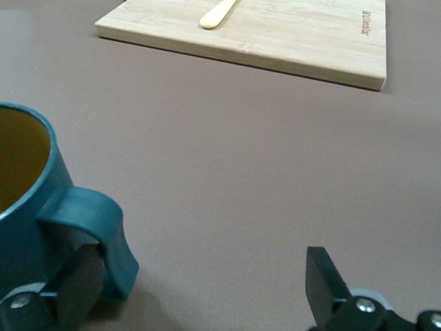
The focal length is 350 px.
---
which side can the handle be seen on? left
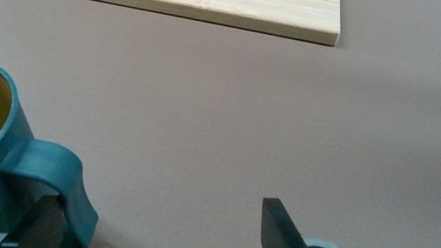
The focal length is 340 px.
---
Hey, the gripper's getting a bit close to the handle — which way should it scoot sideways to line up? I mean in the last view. left
